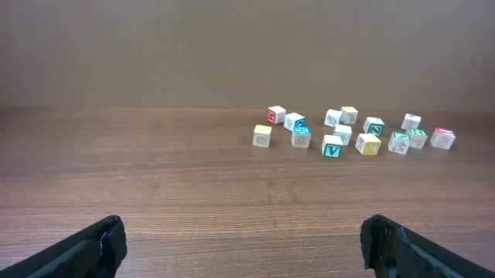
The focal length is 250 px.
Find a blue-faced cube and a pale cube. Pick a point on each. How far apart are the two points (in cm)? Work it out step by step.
Blue-faced cube: at (302, 134), depth ≈ 46.7 cm
Pale cube: at (261, 130), depth ≈ 47.2 cm
Difference in the image plane ≈ 7.5 cm
Depth difference = 47.2 - 46.7 = 0.5 cm
Straight-line distance = sqrt(difference in the image plane^2 + depth difference^2) = sqrt(7.5^2 + 0.5^2) = 7.5 cm
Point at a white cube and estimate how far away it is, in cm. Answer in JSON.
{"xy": [442, 139], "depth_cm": 49.7}
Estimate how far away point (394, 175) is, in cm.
41.5
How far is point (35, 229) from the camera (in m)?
0.29
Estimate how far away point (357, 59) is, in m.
0.59
